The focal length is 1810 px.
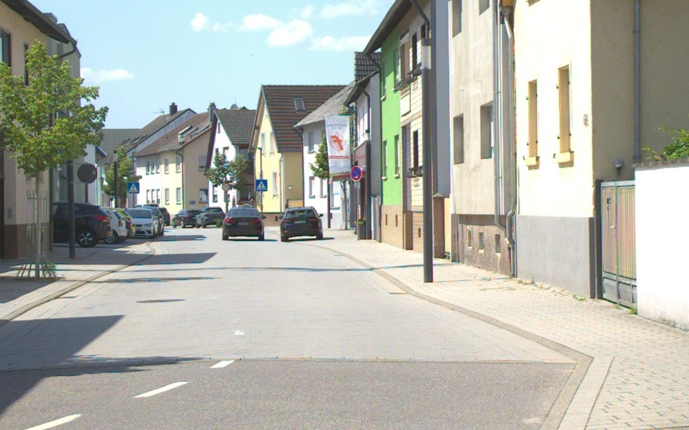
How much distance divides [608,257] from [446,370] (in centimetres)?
1095

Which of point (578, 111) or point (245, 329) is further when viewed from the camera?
point (578, 111)

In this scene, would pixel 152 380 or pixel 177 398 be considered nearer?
pixel 177 398

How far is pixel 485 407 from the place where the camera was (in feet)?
43.4

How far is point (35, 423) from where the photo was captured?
1223cm

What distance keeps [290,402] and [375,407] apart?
646 millimetres

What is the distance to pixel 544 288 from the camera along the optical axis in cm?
2861

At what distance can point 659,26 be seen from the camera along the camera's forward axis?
2602cm

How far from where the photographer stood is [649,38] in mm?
26019

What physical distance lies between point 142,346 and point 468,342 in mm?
3304

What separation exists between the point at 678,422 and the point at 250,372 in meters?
4.31

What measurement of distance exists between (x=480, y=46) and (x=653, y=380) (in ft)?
83.0

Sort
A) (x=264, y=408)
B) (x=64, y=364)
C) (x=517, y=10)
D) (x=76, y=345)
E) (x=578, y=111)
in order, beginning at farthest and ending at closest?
(x=517, y=10) > (x=578, y=111) > (x=76, y=345) > (x=64, y=364) > (x=264, y=408)

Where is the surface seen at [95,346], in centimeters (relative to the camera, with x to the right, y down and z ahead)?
(-258, 135, 1869)

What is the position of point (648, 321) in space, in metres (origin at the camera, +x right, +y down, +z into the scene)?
(3.51, 1.23, 20.85)

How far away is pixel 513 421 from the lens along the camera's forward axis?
495 inches

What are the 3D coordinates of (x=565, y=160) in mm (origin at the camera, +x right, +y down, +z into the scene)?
(3638, -891, 29665)

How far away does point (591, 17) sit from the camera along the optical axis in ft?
89.2

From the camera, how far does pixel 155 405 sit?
13240mm

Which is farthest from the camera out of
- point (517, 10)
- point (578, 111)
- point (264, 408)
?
point (517, 10)

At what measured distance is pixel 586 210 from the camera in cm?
2766

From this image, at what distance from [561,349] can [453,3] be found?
1210 inches

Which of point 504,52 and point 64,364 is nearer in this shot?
point 64,364
